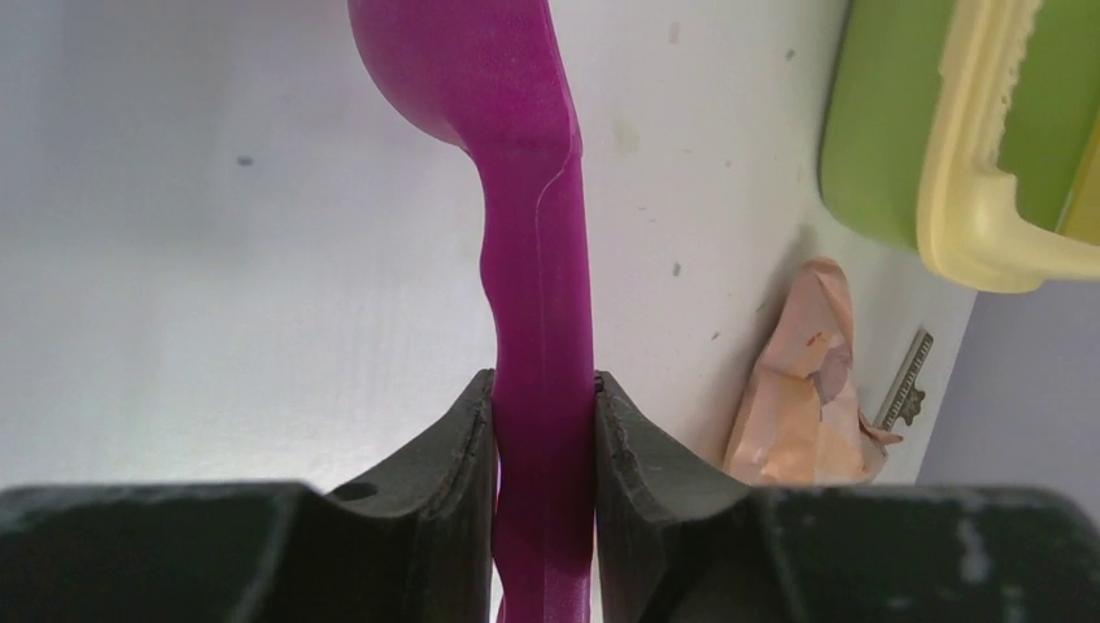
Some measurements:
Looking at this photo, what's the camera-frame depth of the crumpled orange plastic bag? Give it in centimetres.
33.2 centimeters.
